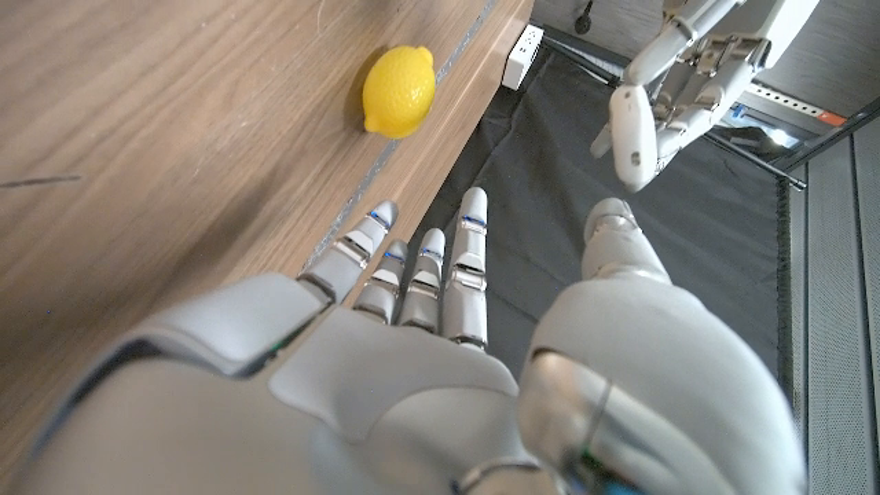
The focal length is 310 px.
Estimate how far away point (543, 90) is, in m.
0.877
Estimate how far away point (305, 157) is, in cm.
23.9
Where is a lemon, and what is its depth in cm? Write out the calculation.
Location: (399, 84)
Edge pixels: (363, 92), (433, 92)
Size in the image = 433 − 363 = 70 px
Real size ≈ 6.0 cm
Distance from the camera = focal length × real size / size in the image = 310 × 6.0 / 70 = 26.6 cm
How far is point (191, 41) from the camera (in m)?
0.139
